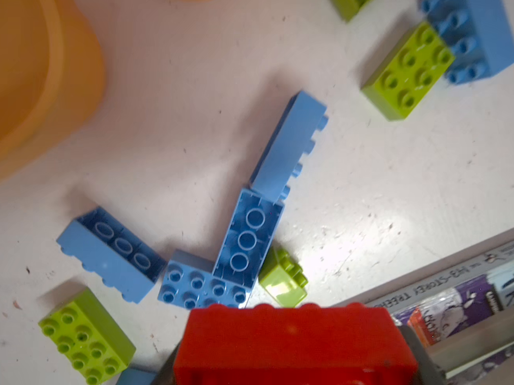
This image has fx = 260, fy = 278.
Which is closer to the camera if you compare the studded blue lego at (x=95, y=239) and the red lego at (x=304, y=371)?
The red lego.
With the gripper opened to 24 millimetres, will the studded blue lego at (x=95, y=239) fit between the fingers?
No.
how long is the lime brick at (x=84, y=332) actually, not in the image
65 millimetres.
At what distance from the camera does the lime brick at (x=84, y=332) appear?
190 millimetres.
